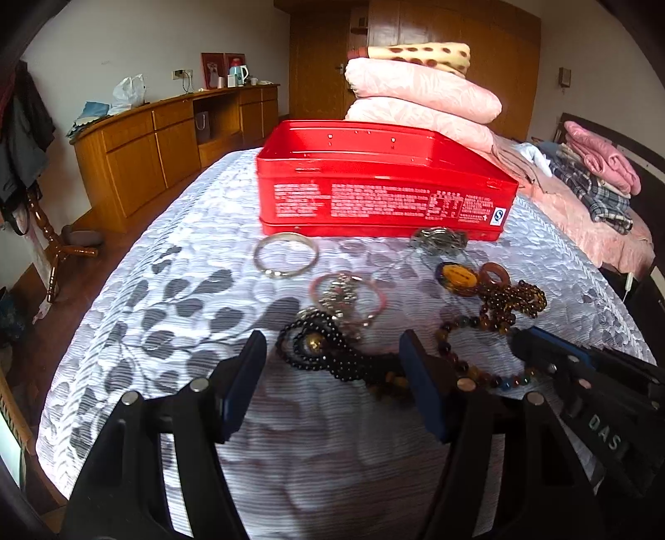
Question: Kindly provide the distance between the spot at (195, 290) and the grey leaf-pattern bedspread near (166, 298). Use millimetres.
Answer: 24 mm

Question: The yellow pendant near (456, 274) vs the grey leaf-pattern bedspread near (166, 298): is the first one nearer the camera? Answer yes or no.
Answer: No

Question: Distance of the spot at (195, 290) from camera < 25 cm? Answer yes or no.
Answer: Yes

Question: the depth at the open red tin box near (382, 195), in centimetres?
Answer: 19.2 cm

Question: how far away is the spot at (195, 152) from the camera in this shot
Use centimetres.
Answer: 152.1 cm

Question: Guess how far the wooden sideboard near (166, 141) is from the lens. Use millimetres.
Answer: 1218 mm

